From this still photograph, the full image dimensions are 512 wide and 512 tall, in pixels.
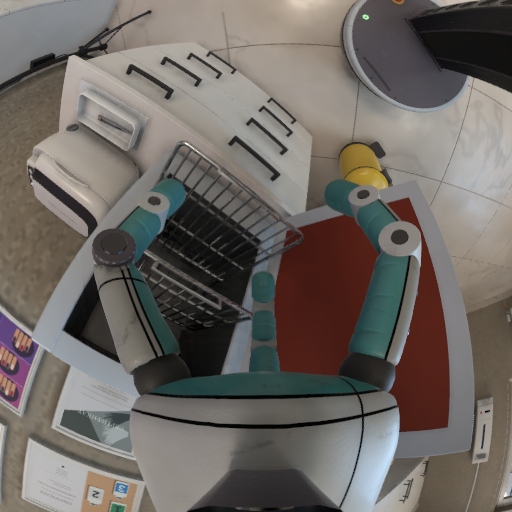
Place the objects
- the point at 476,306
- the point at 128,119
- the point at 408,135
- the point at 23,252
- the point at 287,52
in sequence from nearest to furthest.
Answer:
the point at 128,119 < the point at 23,252 < the point at 287,52 < the point at 408,135 < the point at 476,306

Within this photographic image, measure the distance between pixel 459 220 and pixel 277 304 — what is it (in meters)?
1.56

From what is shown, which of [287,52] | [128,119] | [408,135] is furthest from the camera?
[408,135]

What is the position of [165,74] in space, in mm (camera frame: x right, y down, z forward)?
(-253, -507, 433)

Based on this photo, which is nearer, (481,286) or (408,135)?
(408,135)

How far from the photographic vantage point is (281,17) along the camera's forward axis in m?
0.54

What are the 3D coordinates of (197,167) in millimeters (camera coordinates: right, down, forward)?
(-129, -195, 448)

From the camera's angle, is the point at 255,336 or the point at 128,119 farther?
the point at 128,119

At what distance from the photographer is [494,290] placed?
1376mm

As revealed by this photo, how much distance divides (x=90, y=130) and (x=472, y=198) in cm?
187.5

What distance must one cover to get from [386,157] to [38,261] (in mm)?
1512

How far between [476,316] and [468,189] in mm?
1787

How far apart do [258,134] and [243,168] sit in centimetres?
23.6

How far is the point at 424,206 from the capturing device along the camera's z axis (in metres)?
0.28

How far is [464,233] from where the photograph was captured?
1.10 m

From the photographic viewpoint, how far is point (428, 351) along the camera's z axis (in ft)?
0.56

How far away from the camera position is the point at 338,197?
3.56 inches

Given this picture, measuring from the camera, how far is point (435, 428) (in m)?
0.12

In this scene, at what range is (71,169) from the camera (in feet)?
1.07

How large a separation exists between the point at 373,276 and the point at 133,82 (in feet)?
1.99

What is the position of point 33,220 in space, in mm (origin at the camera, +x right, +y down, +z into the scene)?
(-665, -106, 414)

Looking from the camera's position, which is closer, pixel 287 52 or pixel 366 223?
pixel 366 223

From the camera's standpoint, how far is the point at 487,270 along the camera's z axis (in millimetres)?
1239
